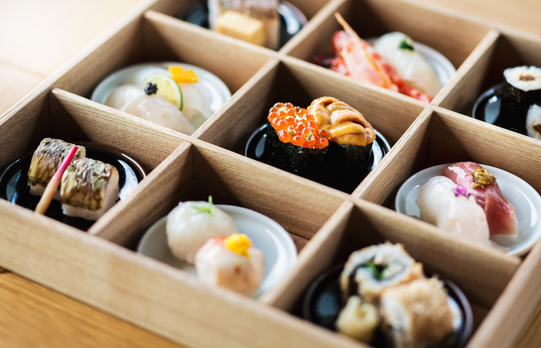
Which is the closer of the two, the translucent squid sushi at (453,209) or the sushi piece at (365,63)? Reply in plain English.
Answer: The translucent squid sushi.
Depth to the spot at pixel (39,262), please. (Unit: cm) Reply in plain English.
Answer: It's 56.0 centimetres away.
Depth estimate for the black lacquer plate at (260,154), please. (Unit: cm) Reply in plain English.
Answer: 64.6 centimetres.
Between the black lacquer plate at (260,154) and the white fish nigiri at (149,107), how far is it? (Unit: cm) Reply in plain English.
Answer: Roughly 8.0 centimetres in a straight line.
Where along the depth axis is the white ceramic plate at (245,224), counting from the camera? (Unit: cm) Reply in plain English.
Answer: Estimated at 59.6 centimetres.
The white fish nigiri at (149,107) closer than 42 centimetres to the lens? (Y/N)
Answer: N.
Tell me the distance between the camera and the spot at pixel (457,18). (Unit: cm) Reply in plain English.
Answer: Roughly 74.6 centimetres.
